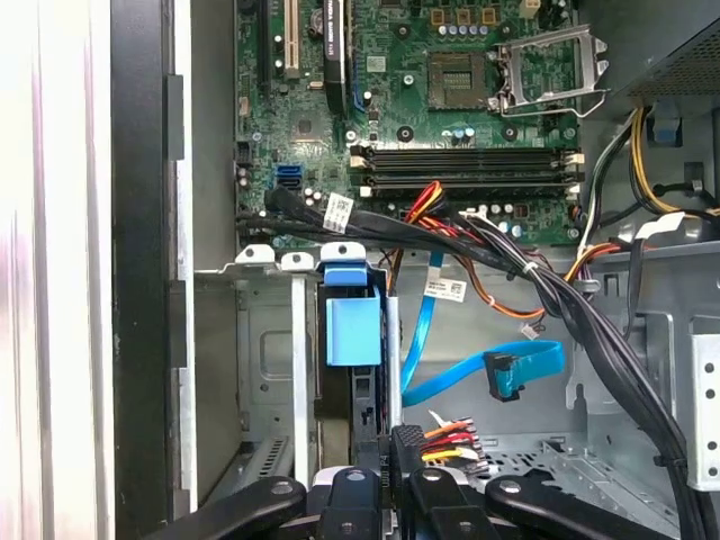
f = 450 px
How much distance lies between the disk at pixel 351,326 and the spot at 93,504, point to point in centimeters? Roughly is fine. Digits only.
29
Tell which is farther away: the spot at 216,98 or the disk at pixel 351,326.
spot at 216,98
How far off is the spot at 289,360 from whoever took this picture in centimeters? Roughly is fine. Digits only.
33
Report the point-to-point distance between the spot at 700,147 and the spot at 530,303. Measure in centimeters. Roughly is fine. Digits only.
17
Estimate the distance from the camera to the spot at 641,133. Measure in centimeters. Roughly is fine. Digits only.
30
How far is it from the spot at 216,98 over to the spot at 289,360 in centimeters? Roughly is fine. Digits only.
18
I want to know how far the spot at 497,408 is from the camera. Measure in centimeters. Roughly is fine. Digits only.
33
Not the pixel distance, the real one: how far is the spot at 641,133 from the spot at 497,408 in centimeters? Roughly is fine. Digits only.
22
